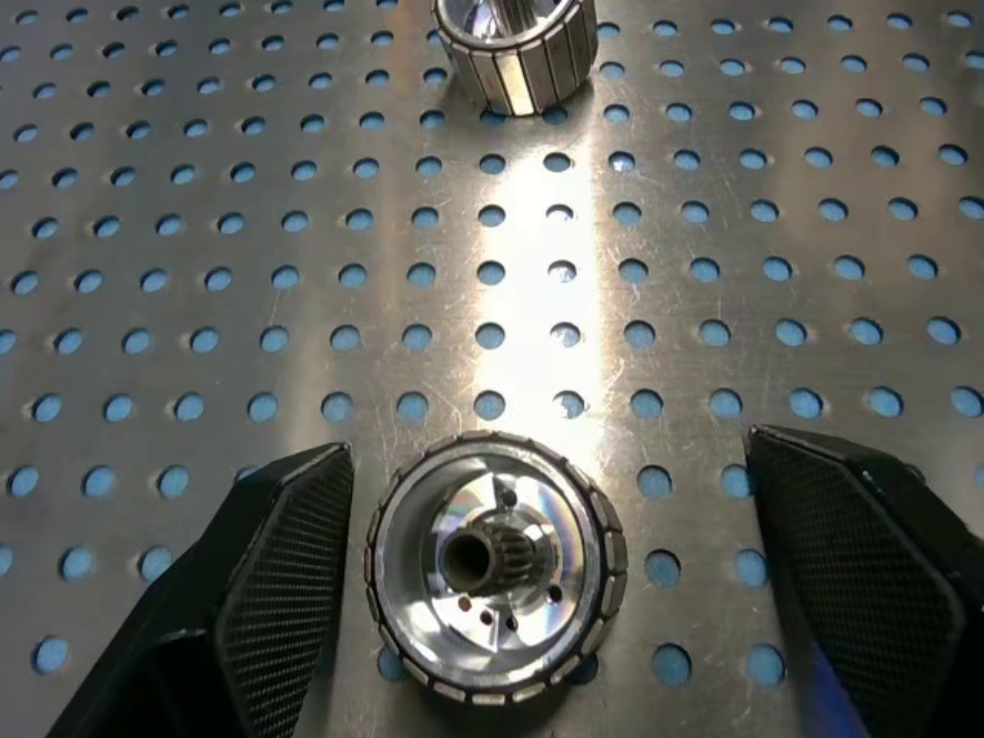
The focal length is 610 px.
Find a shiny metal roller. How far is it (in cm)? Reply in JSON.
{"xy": [520, 54], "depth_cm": 13.8}
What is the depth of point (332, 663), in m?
0.101
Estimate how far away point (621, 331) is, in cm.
12.7
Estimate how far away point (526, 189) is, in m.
0.144
